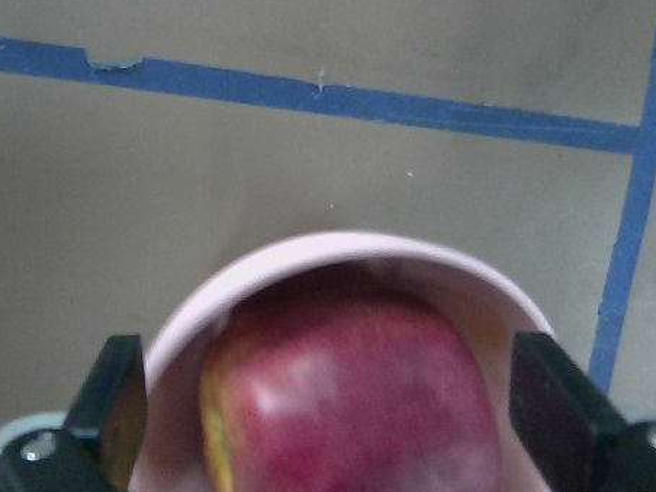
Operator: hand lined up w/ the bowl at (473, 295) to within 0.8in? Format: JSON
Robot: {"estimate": false}
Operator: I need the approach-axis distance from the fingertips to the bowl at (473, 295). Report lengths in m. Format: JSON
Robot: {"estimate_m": 0.05}
